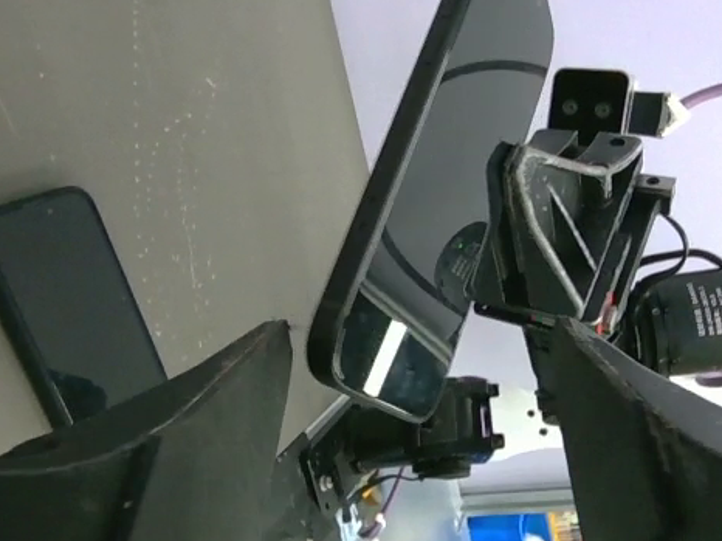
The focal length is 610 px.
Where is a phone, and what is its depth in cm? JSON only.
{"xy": [42, 254], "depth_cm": 30.7}
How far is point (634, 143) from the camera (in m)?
0.285
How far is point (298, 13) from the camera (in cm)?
69.4
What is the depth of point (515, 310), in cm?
25.2
